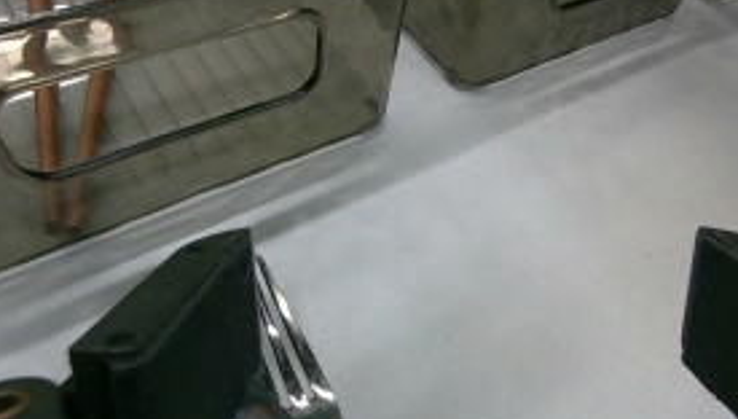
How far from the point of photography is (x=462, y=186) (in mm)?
209

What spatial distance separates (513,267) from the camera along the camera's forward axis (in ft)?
0.625

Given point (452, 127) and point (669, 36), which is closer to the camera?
point (452, 127)

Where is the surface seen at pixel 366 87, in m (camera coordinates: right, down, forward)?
(0.000, -0.041, 0.198)

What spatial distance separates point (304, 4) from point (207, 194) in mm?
72

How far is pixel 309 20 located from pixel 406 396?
0.350ft

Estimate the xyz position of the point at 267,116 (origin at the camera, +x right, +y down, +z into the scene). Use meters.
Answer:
(-0.030, -0.028, 0.181)

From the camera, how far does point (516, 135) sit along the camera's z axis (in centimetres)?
22.8

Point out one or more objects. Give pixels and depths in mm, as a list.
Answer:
- fork (296, 369): 159 mm

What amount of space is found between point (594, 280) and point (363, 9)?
114 mm

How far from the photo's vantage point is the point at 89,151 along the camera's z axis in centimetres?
19.4

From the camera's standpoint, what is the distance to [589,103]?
24.4 cm

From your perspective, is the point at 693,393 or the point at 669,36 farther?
the point at 669,36

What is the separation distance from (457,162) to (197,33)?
10.5 cm

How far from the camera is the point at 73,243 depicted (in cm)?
17.8

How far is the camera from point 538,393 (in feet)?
0.541

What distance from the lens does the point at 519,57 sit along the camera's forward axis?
0.237 meters

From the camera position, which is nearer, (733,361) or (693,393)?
(733,361)
